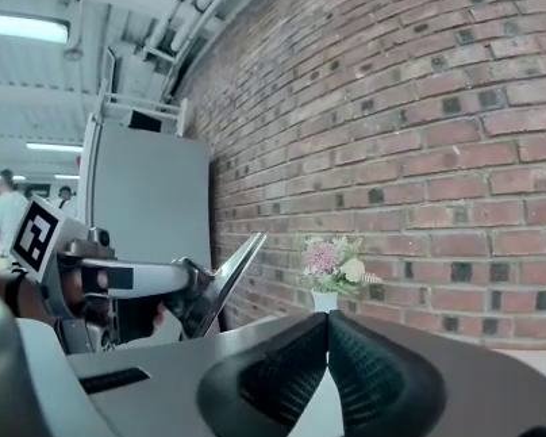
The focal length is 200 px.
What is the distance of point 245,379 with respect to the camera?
0.056 metres

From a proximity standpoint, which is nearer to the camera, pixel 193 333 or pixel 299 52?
pixel 193 333

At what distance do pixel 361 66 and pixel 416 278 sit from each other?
0.586 m

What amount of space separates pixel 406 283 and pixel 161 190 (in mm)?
999

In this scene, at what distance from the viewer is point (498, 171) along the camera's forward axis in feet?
0.771

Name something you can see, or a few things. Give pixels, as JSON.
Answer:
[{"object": "plate", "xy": [233, 264]}]

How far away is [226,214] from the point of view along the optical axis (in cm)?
104.6

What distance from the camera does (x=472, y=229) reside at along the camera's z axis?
0.282m

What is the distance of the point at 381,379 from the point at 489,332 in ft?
1.550

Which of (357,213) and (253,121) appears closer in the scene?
(357,213)

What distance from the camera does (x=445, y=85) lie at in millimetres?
296

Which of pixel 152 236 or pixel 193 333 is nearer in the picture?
pixel 193 333

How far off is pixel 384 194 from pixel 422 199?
0.301 feet

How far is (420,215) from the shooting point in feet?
1.197

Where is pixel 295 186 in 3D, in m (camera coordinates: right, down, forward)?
(0.071, -0.106, 0.663)

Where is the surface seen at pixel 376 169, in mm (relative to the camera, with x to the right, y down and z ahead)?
(247, -120, 443)

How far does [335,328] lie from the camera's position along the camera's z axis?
9.4cm

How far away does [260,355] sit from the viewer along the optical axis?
0.219 ft
